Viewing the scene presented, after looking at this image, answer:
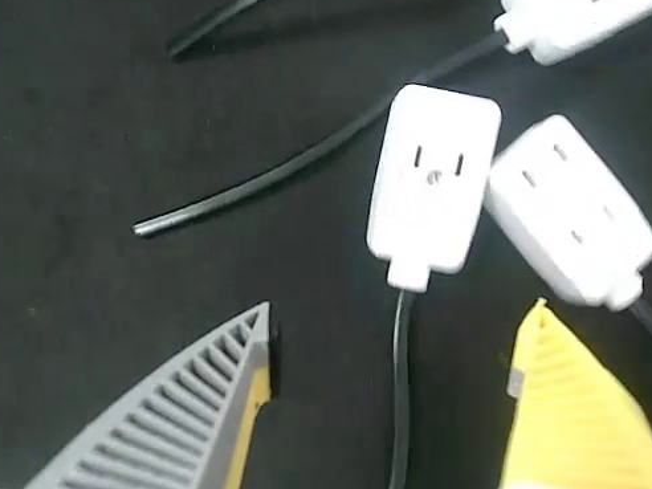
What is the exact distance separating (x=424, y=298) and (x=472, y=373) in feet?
0.088

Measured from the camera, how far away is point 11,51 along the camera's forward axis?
19.3 cm

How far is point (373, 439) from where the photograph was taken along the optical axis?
188 millimetres

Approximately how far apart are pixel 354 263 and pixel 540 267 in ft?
0.183

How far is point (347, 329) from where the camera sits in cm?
19.0

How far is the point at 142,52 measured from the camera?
0.194 m

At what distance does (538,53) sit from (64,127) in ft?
0.498

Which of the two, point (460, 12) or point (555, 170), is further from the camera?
point (460, 12)

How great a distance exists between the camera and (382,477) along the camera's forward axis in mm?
188

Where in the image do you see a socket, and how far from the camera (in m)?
[431, 180], 0.174 m

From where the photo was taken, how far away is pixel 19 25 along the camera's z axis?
0.635ft

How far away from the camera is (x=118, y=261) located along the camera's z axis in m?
0.189

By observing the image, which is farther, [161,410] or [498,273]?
[498,273]

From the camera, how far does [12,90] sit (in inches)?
7.57

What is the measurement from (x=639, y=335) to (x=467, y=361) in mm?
54

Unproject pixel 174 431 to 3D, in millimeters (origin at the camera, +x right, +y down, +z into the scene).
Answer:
(-23, 28, 91)

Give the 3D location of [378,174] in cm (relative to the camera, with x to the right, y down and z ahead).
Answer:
(1.6, -2.1, 17.9)

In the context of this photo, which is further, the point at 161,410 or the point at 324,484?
the point at 324,484
